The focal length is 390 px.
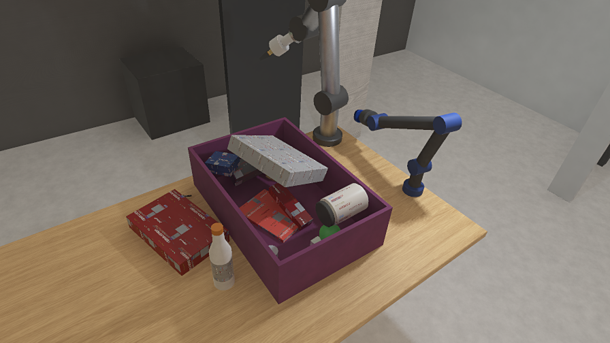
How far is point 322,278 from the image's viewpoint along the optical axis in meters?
1.160

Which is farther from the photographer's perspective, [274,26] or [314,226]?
[274,26]

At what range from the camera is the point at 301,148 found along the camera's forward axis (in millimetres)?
1492

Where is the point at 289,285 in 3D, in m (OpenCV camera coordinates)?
(-0.042, 0.311, 1.072)

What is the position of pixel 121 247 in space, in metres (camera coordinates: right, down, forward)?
(-0.572, 0.237, 1.224)

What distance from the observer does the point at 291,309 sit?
108.5cm

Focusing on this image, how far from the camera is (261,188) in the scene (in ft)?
4.796

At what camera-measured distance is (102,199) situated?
2.592 metres

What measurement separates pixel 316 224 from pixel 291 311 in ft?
1.104

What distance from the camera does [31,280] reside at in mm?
1117

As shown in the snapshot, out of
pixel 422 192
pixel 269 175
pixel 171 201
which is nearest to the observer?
pixel 269 175

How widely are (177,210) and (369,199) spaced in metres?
0.624

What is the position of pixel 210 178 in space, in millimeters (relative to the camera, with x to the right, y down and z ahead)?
(-303, 23, 1253)

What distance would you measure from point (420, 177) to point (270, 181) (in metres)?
0.556

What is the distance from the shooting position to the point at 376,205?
1219 millimetres

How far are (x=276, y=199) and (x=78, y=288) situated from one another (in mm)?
634

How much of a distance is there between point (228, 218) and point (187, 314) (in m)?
0.304

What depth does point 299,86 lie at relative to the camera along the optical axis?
2825 millimetres

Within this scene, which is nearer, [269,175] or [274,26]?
[269,175]

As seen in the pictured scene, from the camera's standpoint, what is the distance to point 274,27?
243.4 centimetres

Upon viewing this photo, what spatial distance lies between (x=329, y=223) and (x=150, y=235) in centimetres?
54.7

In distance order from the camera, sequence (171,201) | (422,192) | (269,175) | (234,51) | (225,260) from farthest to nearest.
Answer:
(234,51) → (422,192) → (171,201) → (269,175) → (225,260)

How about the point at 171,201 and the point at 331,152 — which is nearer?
the point at 171,201
